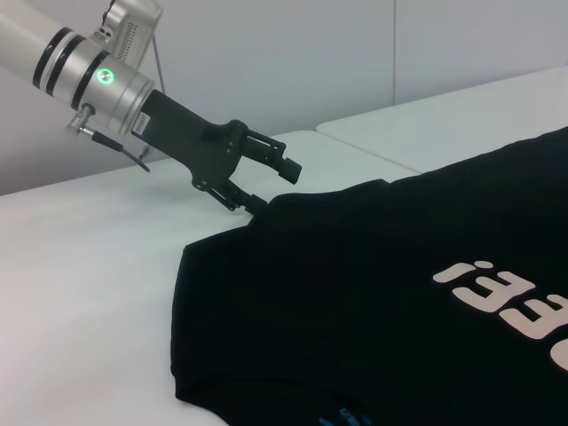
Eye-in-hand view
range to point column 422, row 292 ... 39.6 centimeters
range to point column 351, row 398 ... 30.4 centimeters
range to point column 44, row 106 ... 71.5 centimeters
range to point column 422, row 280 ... 41.1 centimeters
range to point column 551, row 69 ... 103.3 centimeters
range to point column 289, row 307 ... 39.0 centimeters
